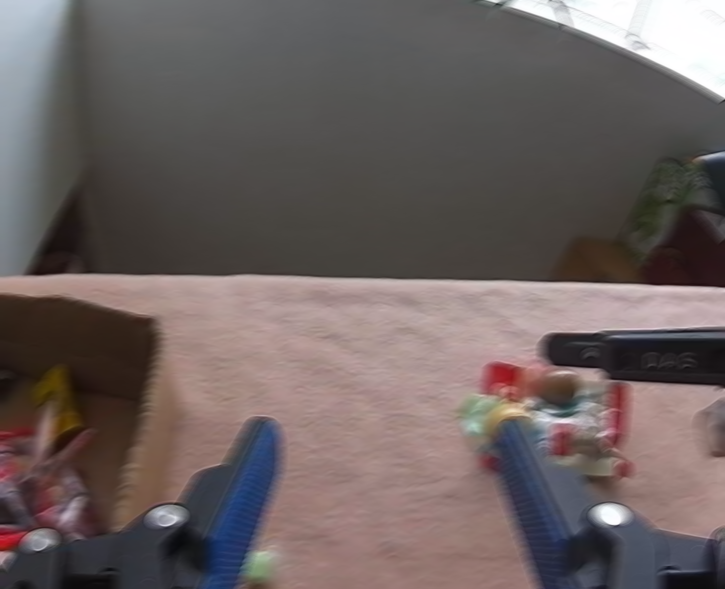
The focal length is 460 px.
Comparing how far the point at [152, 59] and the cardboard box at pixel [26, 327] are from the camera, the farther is the point at [152, 59].
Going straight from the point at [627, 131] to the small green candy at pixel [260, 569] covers 93.4 centimetres.
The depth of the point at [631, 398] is 29.2 centimetres.
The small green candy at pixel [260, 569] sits 17.7 centimetres from the camera.
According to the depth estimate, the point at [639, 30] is 129.6 centimetres from the camera.
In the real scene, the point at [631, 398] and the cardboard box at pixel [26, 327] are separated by 40.2 centimetres, point to point.
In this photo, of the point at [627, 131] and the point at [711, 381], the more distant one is the point at [627, 131].
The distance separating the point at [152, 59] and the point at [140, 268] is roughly 39.9 centimetres.
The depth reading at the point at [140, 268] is 80.1 centimetres.
